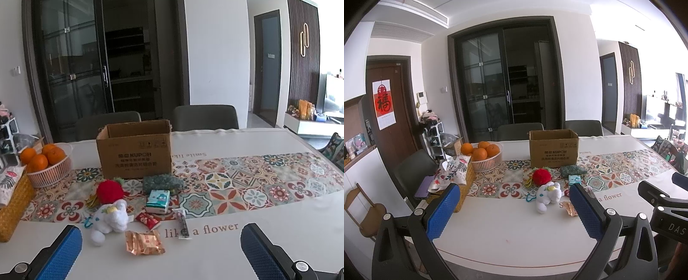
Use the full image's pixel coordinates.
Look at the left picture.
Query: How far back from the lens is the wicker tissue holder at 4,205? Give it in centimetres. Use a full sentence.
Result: From the lens, the wicker tissue holder at 4,205 is about 33 centimetres away.
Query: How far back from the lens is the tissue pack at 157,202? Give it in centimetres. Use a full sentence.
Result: From the lens, the tissue pack at 157,202 is about 48 centimetres away.
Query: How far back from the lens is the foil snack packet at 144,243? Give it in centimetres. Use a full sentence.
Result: From the lens, the foil snack packet at 144,243 is about 36 centimetres away.
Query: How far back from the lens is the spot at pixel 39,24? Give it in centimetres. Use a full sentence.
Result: From the lens, the spot at pixel 39,24 is about 137 centimetres away.
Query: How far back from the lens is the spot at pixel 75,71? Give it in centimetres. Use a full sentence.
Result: From the lens, the spot at pixel 75,71 is about 166 centimetres away.
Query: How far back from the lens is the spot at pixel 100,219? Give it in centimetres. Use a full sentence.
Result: From the lens, the spot at pixel 100,219 is about 40 centimetres away.
